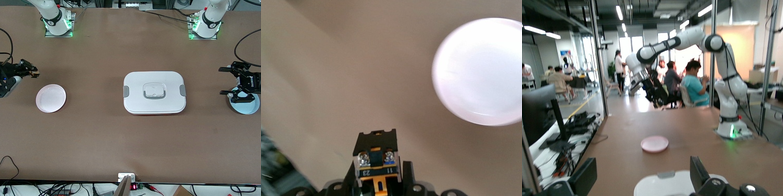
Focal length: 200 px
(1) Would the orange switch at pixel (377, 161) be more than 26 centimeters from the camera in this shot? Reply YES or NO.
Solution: NO
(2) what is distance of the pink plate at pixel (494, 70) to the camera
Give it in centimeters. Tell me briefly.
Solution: Somewhere near 33.8 centimeters.
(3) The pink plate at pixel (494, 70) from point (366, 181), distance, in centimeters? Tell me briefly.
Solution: About 30.3 centimeters.
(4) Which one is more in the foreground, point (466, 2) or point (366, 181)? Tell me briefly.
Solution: Closer: point (366, 181)
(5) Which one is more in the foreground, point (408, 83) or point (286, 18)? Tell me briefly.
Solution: That would be point (408, 83).
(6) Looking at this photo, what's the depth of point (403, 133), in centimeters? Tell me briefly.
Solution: It's 48.3 centimeters away.
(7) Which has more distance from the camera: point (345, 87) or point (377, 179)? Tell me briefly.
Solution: Point (345, 87) is the more distant one.
